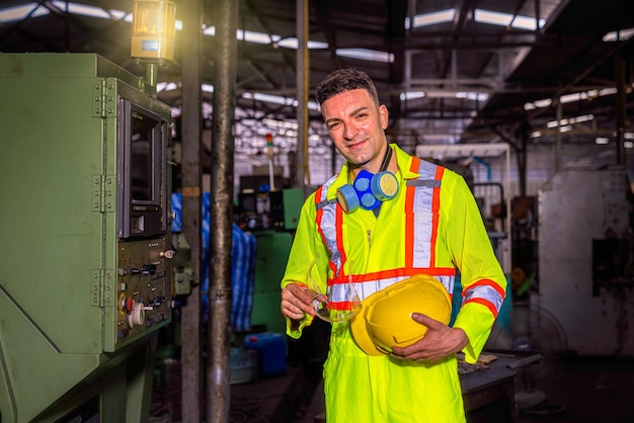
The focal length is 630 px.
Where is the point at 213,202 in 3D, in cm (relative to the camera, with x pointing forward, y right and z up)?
(314, -52, 4)

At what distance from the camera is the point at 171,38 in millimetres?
2896

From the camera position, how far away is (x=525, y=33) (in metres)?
9.09

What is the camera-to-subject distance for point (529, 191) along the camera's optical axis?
2259cm

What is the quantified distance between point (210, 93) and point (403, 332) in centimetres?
1264

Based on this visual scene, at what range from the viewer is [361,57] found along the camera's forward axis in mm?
11242

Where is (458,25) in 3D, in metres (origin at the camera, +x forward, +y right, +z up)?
(9.54, 2.14, 2.82)

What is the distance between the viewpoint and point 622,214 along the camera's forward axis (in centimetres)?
659

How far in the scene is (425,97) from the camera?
15.0 m

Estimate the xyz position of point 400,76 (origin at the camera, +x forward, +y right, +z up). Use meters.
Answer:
(10.89, 1.45, 2.34)

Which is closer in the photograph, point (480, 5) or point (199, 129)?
point (199, 129)

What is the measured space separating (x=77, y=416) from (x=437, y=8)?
850cm

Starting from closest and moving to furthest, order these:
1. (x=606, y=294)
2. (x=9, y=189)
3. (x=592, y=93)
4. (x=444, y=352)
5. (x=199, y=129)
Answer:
1. (x=444, y=352)
2. (x=9, y=189)
3. (x=199, y=129)
4. (x=606, y=294)
5. (x=592, y=93)

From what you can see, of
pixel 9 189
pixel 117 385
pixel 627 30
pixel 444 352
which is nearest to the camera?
pixel 444 352

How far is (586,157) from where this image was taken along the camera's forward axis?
21.9 meters

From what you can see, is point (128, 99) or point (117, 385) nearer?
point (128, 99)

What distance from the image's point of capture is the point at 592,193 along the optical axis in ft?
21.9

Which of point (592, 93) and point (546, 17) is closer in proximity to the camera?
point (546, 17)

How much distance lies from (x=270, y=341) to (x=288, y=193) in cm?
143

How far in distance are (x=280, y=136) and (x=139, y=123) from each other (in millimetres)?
15872

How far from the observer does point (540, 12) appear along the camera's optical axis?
29.3 feet

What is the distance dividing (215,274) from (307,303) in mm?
1478

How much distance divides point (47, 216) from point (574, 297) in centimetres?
577
